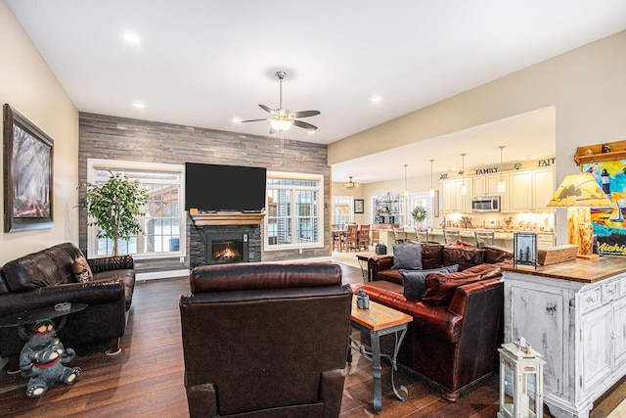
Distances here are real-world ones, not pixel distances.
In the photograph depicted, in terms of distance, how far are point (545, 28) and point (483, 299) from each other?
2.80 metres

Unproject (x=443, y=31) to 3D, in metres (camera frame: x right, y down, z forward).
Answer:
(1.33, -1.80, 3.13)

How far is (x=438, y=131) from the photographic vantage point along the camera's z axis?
16.8 ft

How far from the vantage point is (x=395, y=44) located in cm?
337

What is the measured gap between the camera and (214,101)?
5117mm

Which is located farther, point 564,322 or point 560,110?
point 560,110

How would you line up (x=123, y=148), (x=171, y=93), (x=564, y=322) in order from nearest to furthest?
1. (x=564, y=322)
2. (x=171, y=93)
3. (x=123, y=148)

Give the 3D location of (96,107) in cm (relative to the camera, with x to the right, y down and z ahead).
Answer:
(-382, -179, 545)

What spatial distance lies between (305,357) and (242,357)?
332mm

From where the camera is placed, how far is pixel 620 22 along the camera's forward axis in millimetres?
2986

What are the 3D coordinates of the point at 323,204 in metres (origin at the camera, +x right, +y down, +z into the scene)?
(0.28, -0.13, 8.31)

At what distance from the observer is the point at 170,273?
6469 mm

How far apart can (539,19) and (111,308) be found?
495 cm

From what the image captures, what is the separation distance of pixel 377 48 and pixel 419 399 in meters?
3.41

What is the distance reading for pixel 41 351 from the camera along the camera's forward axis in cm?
244

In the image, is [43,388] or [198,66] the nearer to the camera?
[43,388]

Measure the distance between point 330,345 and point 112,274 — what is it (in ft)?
12.6

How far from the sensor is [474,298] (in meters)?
2.24

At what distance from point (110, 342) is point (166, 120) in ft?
14.5

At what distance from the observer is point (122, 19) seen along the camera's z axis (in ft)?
9.68

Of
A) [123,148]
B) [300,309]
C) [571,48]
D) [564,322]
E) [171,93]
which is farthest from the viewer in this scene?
[123,148]

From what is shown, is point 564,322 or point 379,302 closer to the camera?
point 564,322

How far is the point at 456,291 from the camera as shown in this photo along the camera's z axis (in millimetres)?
2268
